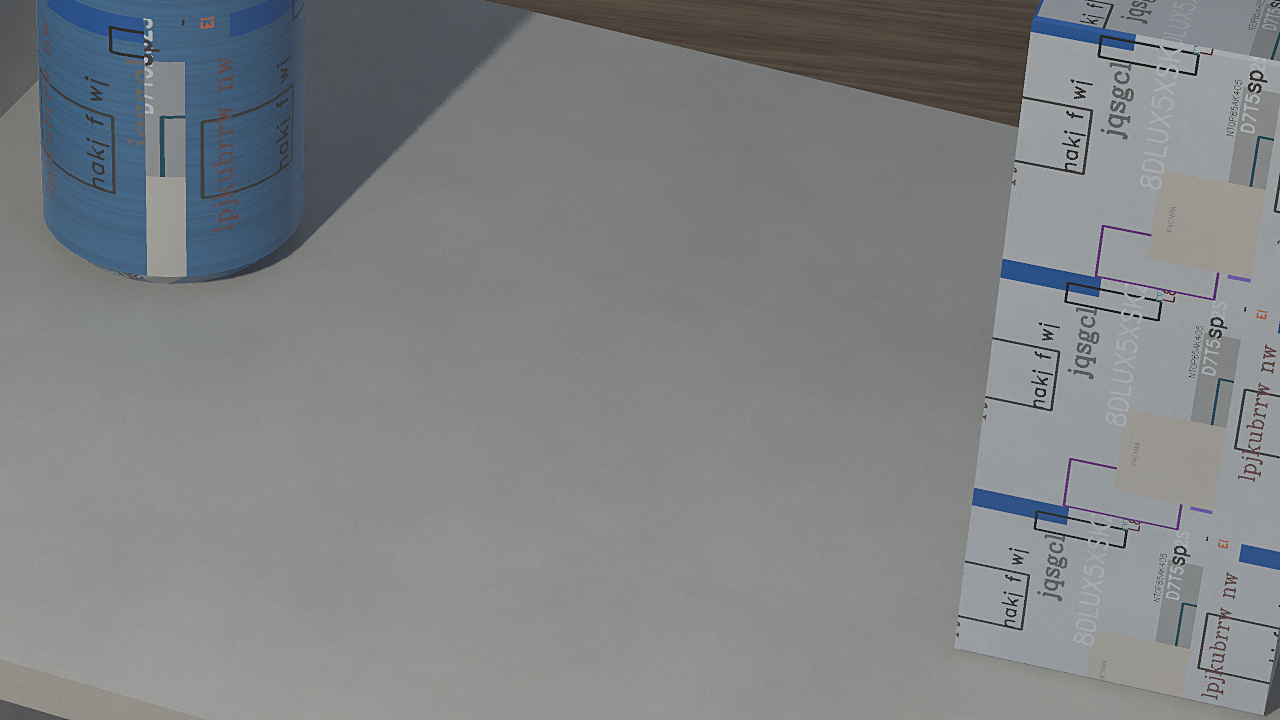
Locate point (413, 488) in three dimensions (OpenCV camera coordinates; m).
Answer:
(-0.053, 0.030, 0.981)

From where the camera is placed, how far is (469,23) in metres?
1.158

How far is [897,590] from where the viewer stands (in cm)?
95.9

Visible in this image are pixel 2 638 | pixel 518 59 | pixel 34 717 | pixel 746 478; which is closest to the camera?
pixel 2 638

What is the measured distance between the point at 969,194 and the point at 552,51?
0.127m

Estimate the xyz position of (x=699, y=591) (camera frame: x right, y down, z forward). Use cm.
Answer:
(1.3, 5.2, 95.5)

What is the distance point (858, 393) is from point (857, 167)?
0.340ft

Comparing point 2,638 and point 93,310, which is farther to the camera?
point 93,310

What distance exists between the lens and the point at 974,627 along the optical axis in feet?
3.075

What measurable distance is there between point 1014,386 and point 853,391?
12.7cm

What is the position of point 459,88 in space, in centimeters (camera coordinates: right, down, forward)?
(-4.8, -7.3, 113.0)

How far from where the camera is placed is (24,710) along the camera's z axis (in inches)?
48.06

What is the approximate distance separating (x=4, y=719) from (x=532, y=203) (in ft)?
0.800

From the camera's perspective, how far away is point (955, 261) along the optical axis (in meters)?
1.073

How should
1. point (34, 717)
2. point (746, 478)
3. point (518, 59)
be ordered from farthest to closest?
1. point (34, 717)
2. point (518, 59)
3. point (746, 478)

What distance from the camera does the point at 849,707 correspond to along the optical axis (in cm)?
92.4

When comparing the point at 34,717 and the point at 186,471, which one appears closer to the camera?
the point at 186,471

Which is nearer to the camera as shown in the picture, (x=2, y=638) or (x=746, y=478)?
(x=2, y=638)

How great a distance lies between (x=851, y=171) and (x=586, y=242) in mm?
80

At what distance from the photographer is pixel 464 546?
3.163 feet

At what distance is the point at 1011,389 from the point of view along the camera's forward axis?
0.900 metres

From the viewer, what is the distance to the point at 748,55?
3.218 meters

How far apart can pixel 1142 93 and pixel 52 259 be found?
12.58 inches
